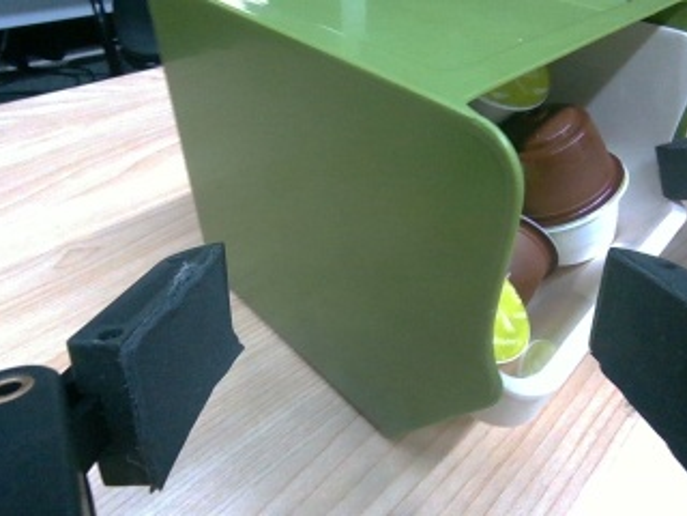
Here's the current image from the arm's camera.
<question>Taking 42 centimetres as the threshold, is the surface at (x=610, y=134) beyond it from the camera? Write 1 for yes and 0 for no.</question>
<answer>0</answer>
<question>What is the distance between the camera and the surface at (x=428, y=321)?</question>
<answer>I'd estimate 12 centimetres.</answer>
<question>Find the distance between the surface at (x=411, y=244) and the camera.</question>
<answer>11 centimetres.</answer>
<question>What's the distance from my viewpoint to the surface at (x=159, y=403)?</question>
<answer>Somewhere near 7 centimetres.</answer>
<question>Estimate depth: the surface at (x=110, y=134).</question>
<answer>Close to 32 centimetres.</answer>
<question>Pick the nearer of the surface at (x=245, y=471) and the surface at (x=247, y=119).</question>
<answer>the surface at (x=247, y=119)</answer>
